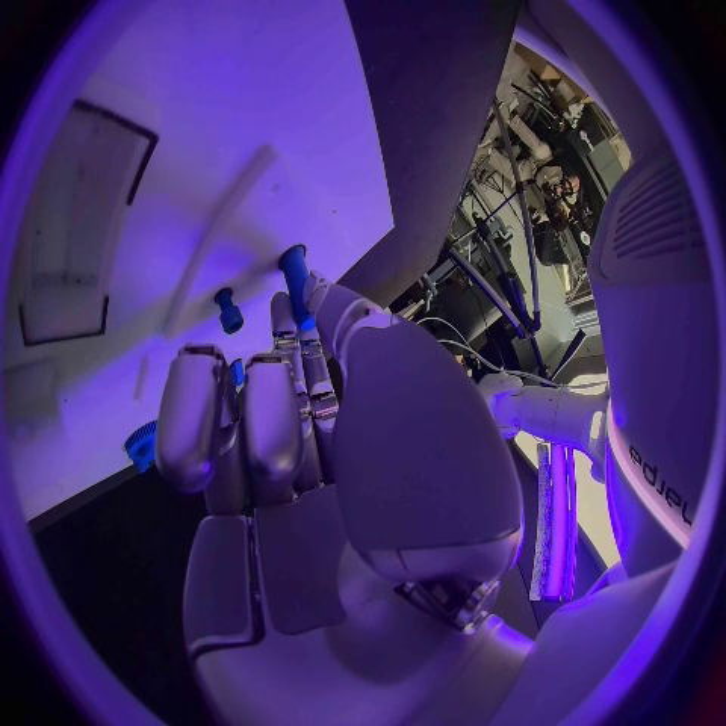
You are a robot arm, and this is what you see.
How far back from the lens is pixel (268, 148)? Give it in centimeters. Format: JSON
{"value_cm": 6.4}
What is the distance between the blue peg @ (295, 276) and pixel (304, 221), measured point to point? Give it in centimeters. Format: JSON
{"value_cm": 2.8}
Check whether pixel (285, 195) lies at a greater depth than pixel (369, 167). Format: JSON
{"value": false}
